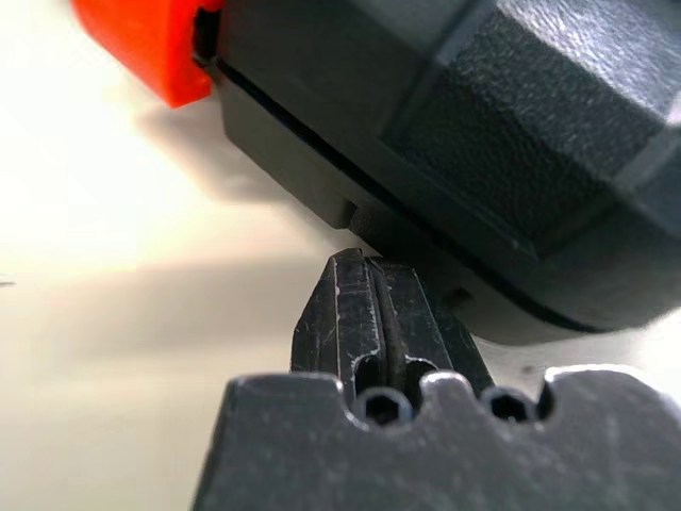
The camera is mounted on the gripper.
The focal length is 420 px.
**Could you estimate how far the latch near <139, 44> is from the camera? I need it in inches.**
3.2 inches.

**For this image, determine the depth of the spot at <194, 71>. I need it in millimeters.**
86 millimeters.

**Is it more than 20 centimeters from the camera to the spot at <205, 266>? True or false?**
False.

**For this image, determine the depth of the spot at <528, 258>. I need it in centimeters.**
7.1 centimeters.

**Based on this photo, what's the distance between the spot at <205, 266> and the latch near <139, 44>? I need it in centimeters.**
5.0 centimeters.

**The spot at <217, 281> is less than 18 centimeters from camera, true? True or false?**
True.

